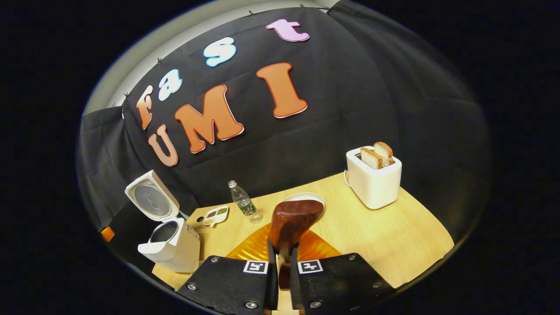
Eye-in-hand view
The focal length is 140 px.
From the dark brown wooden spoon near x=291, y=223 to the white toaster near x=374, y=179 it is 32cm.
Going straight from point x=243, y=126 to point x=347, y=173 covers 55cm.
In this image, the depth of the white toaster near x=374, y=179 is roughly 30cm.
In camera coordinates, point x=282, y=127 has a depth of 61cm.
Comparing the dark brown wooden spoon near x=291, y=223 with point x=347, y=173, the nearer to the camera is the dark brown wooden spoon near x=291, y=223.
